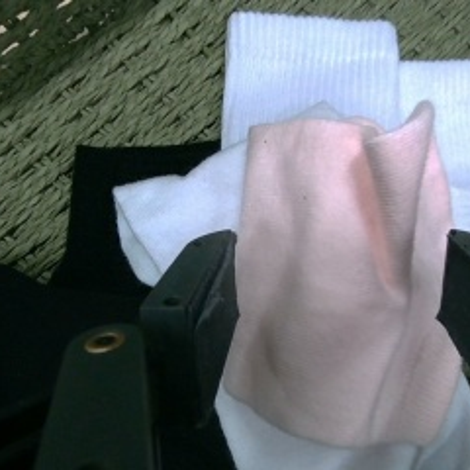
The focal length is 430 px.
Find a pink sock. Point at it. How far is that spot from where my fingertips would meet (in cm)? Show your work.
Where the fingertips would meet: pixel (336, 263), depth ≈ 11.4 cm
Pink sock: pixel (339, 294), depth ≈ 10.2 cm
Ahead = object depth − fingertip depth = 10.2 − 11.4 = -1.2 cm
Right of the fingertips ≈ 0.0 cm
Down from the fingertips ≈ 0.7 cm
Distance = √(ahead² + right² + down²) = √((-1.2)² + 0.0² + 0.7²) = 1.4 cm
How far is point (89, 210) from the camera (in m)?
0.15
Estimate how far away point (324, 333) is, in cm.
10.1
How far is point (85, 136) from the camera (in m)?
0.16
